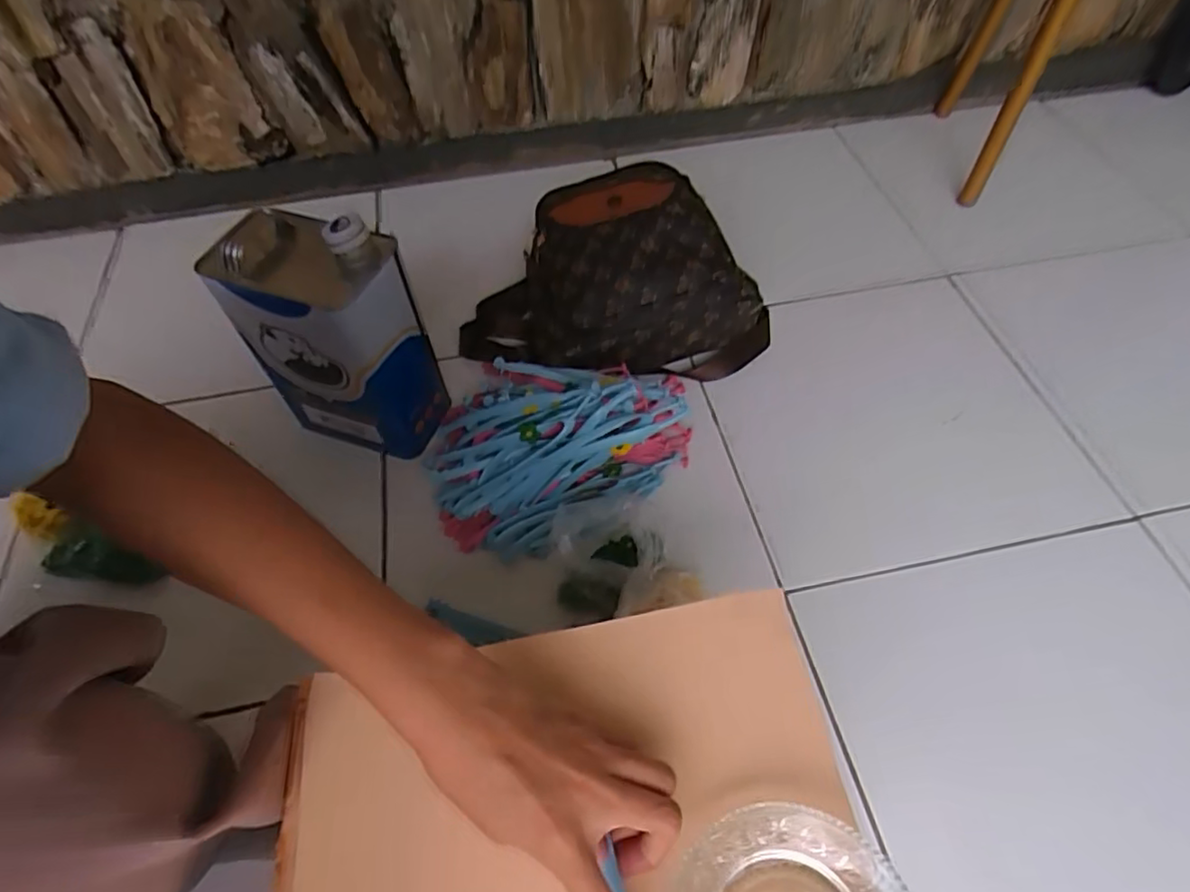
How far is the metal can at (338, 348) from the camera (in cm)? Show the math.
Opposite edges: (256, 209), (423, 452)
Physical size ≈ 31.3 cm
Apparent size = √((423 - 256)² + (452 - 209)²) = 295 px
Focal length ≈ 630 px
Distance = focal length · physical size / apparent size = 630 · 31.3 / 295 = 66.8 cm
